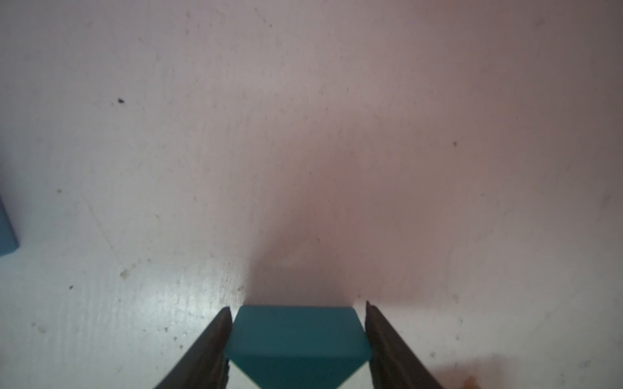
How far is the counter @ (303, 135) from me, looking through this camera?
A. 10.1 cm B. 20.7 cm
A
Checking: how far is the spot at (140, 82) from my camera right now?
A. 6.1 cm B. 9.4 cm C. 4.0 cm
B
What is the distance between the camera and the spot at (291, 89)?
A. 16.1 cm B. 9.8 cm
B
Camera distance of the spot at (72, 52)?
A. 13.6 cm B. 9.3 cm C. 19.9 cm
B
